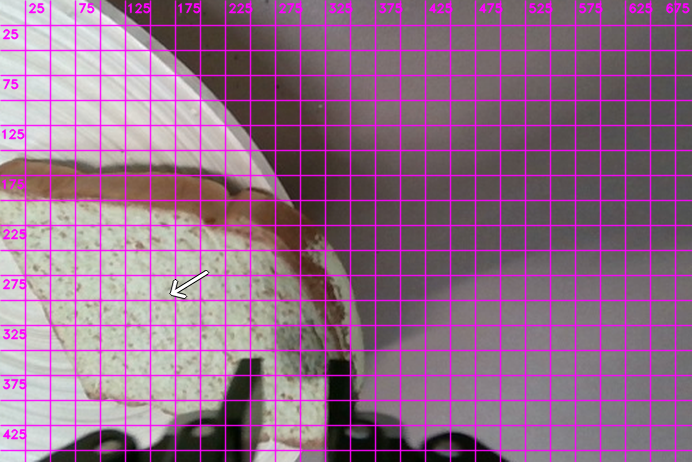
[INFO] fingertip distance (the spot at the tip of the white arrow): 5.3 centimeters
